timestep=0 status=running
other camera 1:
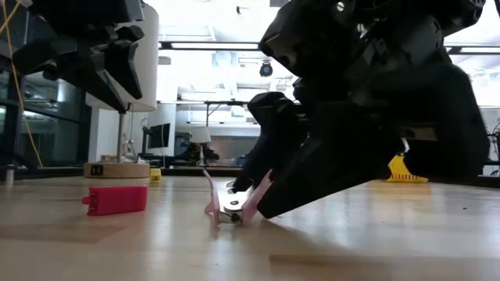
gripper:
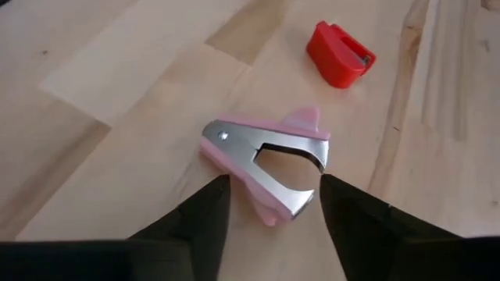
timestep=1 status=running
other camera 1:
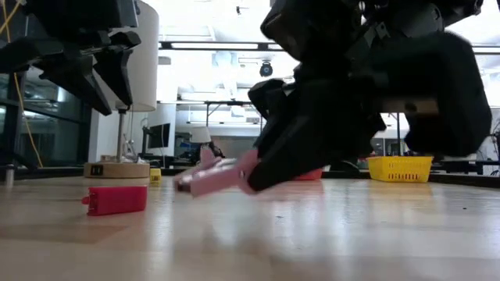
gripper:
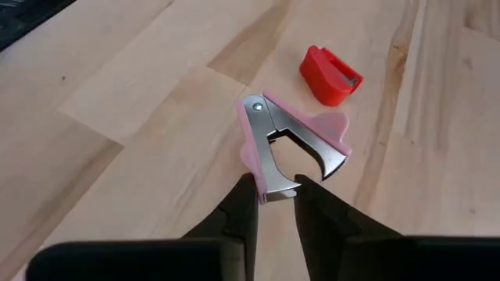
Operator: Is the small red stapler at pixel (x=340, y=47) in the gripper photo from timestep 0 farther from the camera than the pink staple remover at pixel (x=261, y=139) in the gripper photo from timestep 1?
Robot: Yes.
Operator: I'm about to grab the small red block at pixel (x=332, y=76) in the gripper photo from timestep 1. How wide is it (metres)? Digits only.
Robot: 0.037
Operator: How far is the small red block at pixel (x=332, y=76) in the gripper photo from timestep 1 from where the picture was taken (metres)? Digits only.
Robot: 0.154
